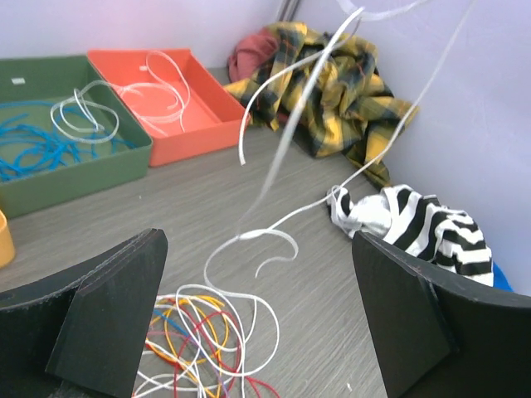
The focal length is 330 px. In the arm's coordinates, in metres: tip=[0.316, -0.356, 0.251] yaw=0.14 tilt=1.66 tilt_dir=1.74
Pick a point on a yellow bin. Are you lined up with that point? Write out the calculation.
Yellow bin: at (6, 242)
Going straight down, the gripper lands at: (176, 381)
Error right in the picture ≈ -0.177 m
Error up in the picture ≈ 0.094 m
Picture right, in the arm's axes = (cos(yaw), sin(yaw)) = (cos(0.14), sin(0.14)) = (0.990, 0.140)
Picture up, in the arm's axes = (-sin(yaw), cos(yaw)) = (-0.140, 0.990)
Move = error right × picture right + error up × picture up = -0.177 × (0.990, 0.140) + 0.094 × (-0.140, 0.990) = (-0.188, 0.068) m
New position = tip + move = (0.316, -0.356) + (-0.188, 0.068) = (0.128, -0.288) m
Distance to move = √((-0.188)² + 0.068²) = 0.200 m
Lined up (within 0.02 m)? 0.200 ≥ 0.02, so no
